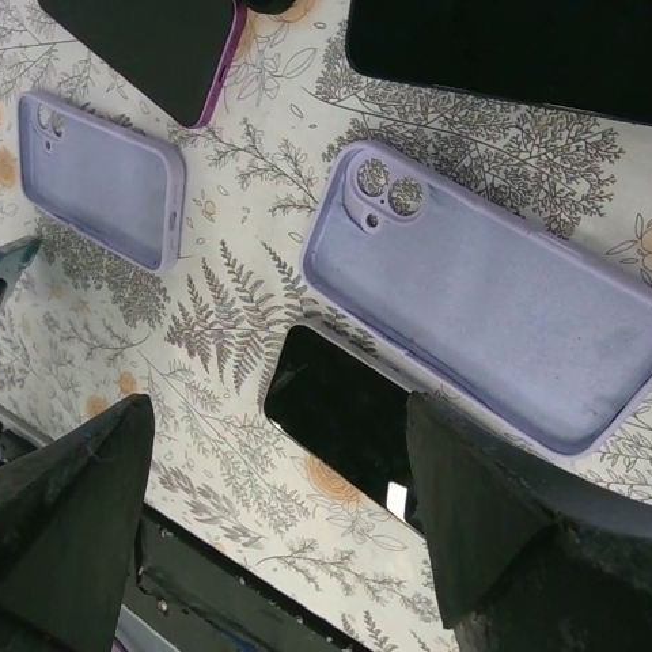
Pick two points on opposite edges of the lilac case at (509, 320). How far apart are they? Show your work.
Real size ≈ 15.3 cm
Endpoints: (316, 212), (643, 396)
Size in pixels = sqrt((643 - 316)^2 + (396 - 212)^2) = 375 px
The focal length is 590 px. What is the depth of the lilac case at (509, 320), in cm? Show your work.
Distance = focal length * real size / size in pixels = 590 * 15.3 / 375 = 24.1 cm
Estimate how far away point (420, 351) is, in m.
0.265
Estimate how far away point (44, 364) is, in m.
0.490
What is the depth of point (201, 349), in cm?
36.2
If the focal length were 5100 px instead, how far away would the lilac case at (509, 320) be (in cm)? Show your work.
Distance = focal length * real size / size in pixels = 5100 * 15.3 / 375 = 208.1 cm
